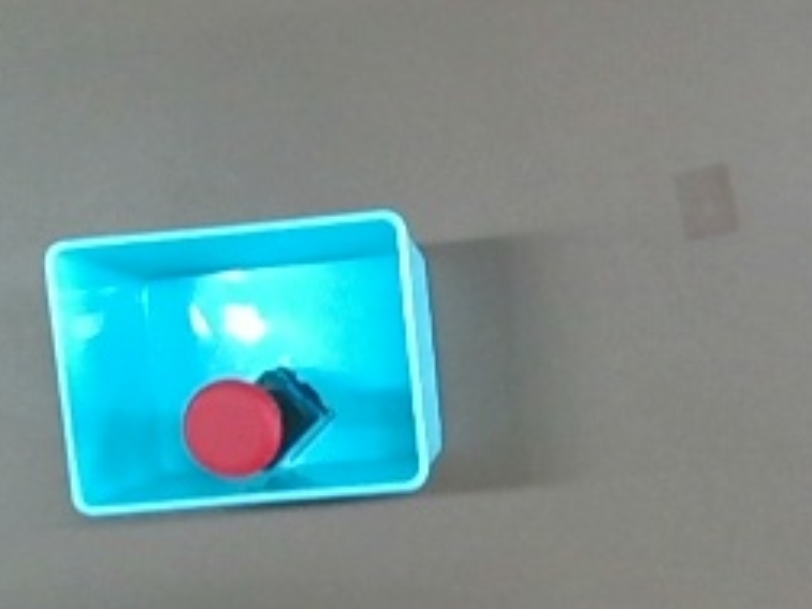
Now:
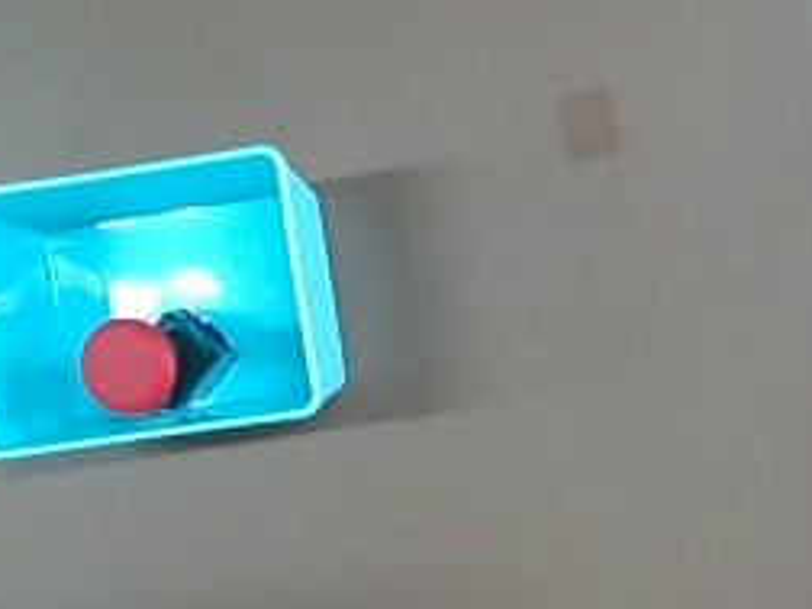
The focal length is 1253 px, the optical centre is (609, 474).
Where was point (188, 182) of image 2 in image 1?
[302, 241]
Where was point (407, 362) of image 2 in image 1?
[506, 432]
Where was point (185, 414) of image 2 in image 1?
[277, 475]
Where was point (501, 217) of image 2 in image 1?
[611, 291]
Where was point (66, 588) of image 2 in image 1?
out of view
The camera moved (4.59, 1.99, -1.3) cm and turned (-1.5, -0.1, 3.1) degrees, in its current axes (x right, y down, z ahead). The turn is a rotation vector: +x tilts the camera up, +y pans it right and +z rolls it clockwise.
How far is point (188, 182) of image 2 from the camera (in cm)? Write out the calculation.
In image 1: (302, 241)
Lens distortion: small
With the camera's turn undone = (302, 241) rotated by (1.5, 0.1, -3.1) degrees = (290, 224)
Shift in x = 290 − 188 = 102 px
Pixels from centre = 290 − 609 = -319 px
Depth = (focal length × move right − pixels from centre × move ahead) ÷ shift = (1253 × 4.59 − (-319) × (-1.3)) ÷ 102 = (5751.27 − 414.7) ÷ 102 = 5336.57 ÷ 102 = 52.3 cm
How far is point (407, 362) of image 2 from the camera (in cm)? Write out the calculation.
In image 1: (506, 432)
Lens distortion: small
With the camera's turn undone = (506, 432) rotated by (1.5, 0.1, -3.1) degrees = (505, 405)
Shift in x = 505 − 407 = 98 px
Pixels from centre = 505 − 609 = -104 px
Depth = (focal length × move right − pixels from centre × move ahead) ÷ shift = (1253 × 4.59 − (-104) × (-1.3)) ÷ 98 = (5751.27 − 135.2) ÷ 98 = 5616.07 ÷ 98 = 57.3 cm
